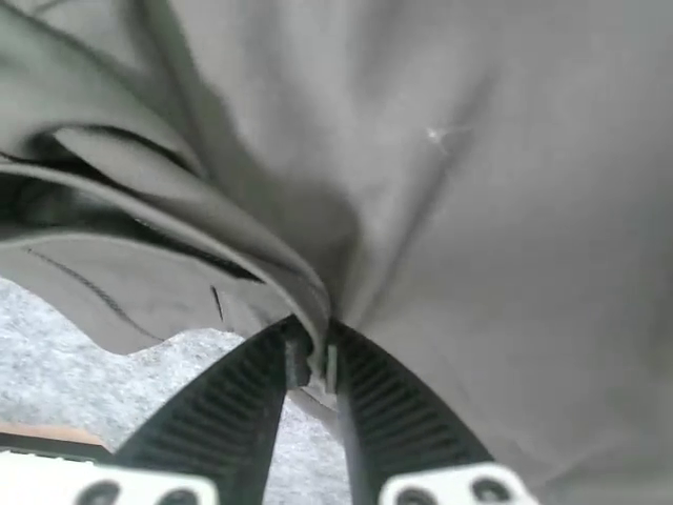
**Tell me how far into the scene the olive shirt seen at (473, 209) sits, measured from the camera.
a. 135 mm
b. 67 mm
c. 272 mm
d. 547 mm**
a.

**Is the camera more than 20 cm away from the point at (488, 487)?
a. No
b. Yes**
a.

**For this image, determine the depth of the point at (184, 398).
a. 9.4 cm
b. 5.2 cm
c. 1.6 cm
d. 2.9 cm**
a.

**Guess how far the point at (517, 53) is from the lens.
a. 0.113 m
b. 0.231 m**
a.

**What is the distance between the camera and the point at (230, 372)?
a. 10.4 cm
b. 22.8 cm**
a.

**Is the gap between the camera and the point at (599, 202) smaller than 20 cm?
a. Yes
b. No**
a.

